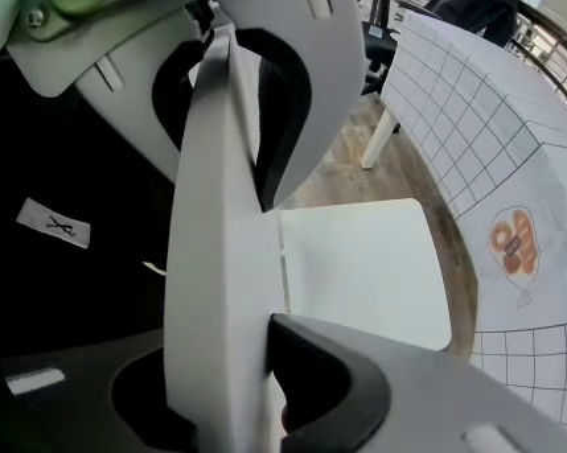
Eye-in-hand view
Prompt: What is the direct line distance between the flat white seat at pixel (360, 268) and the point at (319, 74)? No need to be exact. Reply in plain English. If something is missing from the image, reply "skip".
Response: Between the flat white seat at pixel (360, 268) and the point at (319, 74), the distance is 47 cm.

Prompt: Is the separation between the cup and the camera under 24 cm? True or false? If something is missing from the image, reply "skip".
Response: skip

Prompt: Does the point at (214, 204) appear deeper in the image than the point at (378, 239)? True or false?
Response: false

